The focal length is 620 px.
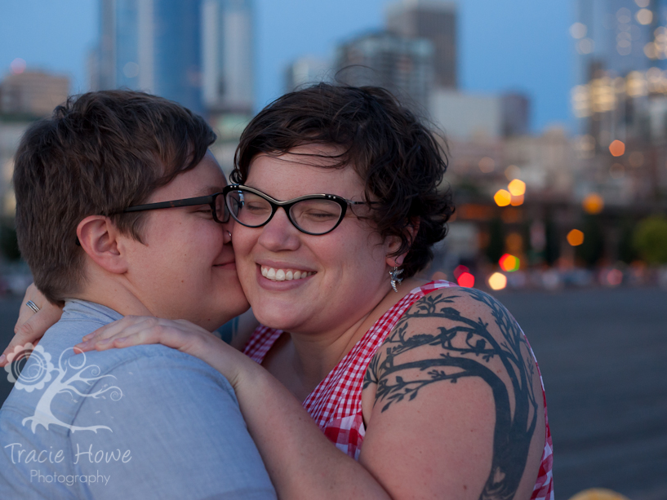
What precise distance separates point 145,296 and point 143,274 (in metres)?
0.07

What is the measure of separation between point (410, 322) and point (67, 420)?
906mm

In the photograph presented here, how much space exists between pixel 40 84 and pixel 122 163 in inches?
105

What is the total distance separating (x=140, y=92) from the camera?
198 cm

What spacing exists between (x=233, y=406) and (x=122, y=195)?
740 mm

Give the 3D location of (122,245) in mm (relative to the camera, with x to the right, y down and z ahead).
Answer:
(-634, -15, 1856)

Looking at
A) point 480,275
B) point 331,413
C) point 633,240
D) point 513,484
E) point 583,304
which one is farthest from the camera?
point 633,240

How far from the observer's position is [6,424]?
4.92 ft

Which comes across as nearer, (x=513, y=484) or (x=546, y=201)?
(x=513, y=484)

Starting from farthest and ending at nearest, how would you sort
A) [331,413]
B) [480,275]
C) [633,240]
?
1. [633,240]
2. [480,275]
3. [331,413]

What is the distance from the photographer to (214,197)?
78.4 inches

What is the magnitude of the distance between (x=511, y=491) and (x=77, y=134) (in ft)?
5.05

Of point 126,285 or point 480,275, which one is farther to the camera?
point 480,275

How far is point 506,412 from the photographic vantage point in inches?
61.2

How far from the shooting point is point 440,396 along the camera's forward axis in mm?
1537

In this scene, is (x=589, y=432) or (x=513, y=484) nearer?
(x=513, y=484)

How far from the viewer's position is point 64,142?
179 cm

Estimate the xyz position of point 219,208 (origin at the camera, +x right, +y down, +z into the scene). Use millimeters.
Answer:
(-381, -139, 2059)

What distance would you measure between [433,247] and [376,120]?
0.68 metres

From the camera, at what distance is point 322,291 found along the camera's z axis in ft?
6.60

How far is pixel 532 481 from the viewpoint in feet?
5.34

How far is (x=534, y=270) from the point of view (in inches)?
2477

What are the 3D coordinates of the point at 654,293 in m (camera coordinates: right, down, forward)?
(19.64, 2.65, 37.37)
